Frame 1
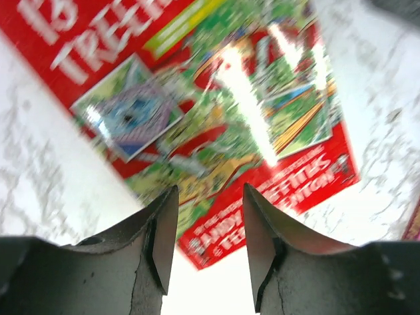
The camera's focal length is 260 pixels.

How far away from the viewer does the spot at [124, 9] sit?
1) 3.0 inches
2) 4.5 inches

2

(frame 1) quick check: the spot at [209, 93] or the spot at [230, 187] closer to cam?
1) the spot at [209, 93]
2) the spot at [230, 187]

1

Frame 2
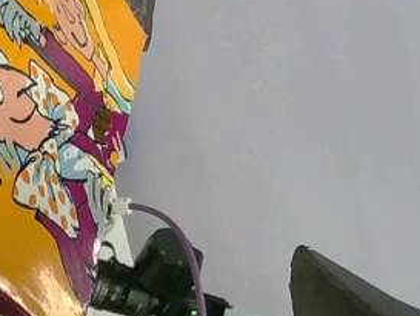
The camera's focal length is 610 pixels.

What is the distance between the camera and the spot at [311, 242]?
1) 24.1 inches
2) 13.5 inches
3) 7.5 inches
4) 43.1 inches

4

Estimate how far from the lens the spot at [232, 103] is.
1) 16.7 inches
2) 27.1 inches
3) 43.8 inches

3

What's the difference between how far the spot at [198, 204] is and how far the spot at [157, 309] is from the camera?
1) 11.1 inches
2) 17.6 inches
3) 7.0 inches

2

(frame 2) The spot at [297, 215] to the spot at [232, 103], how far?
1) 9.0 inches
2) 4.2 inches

1

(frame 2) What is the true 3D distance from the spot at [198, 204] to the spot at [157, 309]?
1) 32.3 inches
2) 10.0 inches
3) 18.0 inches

3

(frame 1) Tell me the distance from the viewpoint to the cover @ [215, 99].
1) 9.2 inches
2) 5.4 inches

2

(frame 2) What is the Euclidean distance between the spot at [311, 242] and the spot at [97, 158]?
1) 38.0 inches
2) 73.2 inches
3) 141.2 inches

1

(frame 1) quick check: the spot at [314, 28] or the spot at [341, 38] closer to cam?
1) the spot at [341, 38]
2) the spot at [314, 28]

2

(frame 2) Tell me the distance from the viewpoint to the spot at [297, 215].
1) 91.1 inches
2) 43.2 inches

2

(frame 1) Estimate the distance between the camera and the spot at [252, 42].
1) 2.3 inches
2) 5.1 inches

2

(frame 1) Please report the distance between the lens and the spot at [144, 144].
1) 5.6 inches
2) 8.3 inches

1

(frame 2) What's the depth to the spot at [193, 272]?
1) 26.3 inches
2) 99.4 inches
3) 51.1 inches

1

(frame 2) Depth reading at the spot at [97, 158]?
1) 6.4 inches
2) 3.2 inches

1

